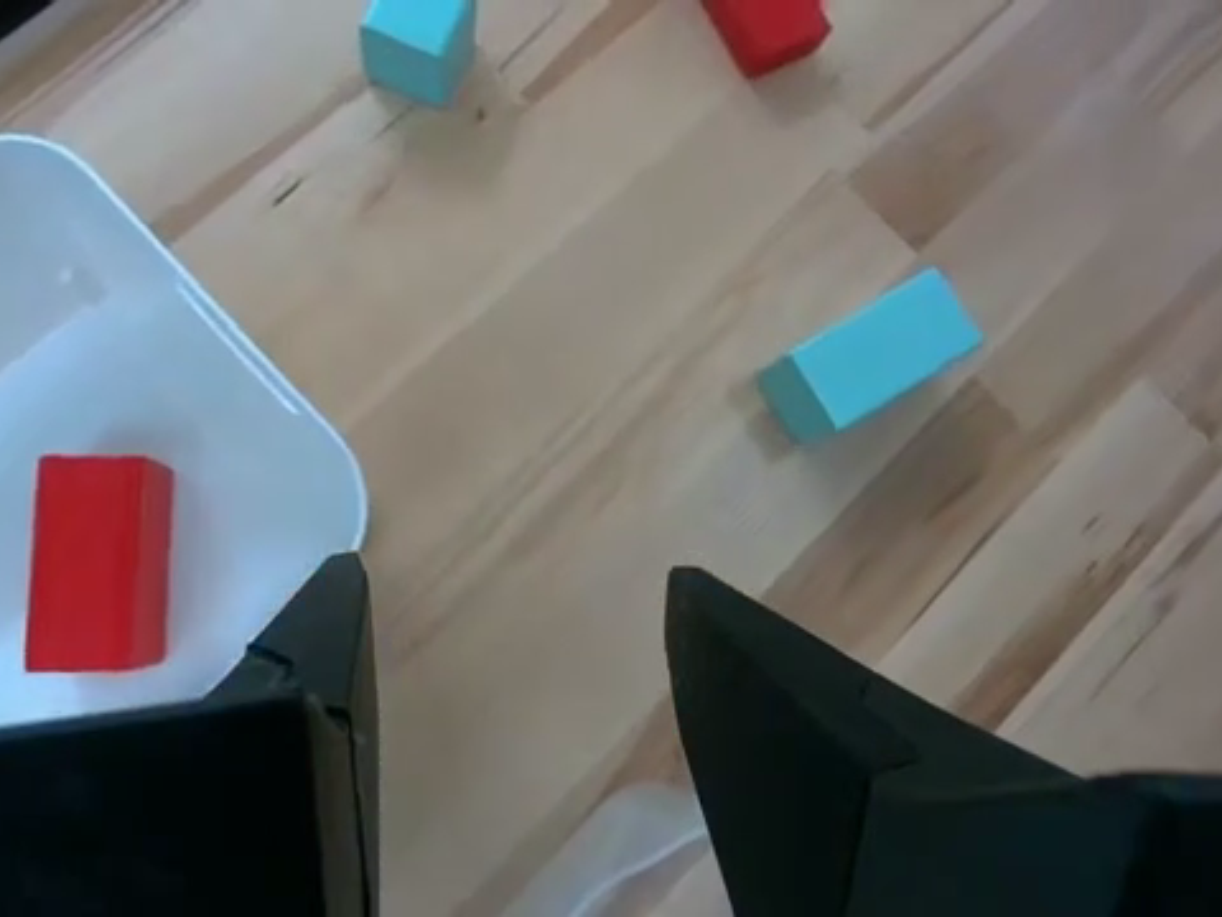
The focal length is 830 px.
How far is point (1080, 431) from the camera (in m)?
0.290
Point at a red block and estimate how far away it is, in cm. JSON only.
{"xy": [105, 495], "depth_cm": 23.2}
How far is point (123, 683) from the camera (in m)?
0.252
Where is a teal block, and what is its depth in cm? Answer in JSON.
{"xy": [907, 334], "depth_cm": 25.9}
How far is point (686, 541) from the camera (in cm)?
27.3
